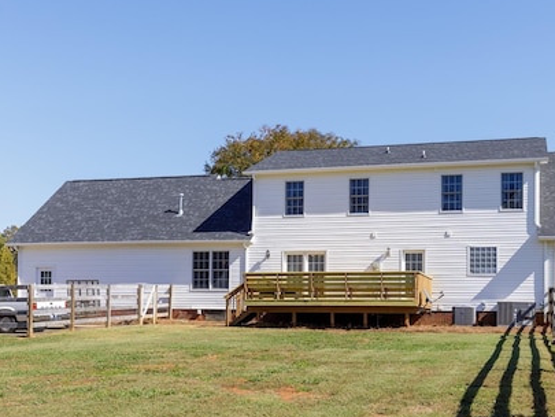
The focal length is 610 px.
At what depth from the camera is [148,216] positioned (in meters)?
28.5

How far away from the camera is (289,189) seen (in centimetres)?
2575

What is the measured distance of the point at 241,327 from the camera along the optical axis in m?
22.3

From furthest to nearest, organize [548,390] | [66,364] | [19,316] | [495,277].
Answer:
[495,277], [19,316], [66,364], [548,390]

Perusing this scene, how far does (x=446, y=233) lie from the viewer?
921 inches

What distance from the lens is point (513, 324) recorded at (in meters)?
21.2

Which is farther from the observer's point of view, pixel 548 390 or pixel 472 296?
pixel 472 296

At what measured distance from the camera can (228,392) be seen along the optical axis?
8.00 m

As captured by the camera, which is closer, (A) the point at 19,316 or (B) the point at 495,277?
(A) the point at 19,316

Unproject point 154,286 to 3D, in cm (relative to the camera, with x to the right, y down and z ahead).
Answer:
(-476, 302, 2411)

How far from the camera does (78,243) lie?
27.7 meters

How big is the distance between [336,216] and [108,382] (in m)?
16.7

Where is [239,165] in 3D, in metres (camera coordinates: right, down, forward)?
(-2.95, -3.35, 48.47)

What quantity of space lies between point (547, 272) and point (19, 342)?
1757 cm

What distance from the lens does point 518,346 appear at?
13.7 metres

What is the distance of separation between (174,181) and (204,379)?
2237cm

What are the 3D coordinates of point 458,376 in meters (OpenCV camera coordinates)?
(2.70, 2.51, 8.87)

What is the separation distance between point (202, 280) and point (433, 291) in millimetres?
9749

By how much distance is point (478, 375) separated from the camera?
8.99m

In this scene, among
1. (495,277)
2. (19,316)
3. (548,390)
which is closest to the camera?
(548,390)

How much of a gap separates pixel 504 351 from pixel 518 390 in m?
5.02

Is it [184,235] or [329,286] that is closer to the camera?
[329,286]

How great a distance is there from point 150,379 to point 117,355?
313 cm
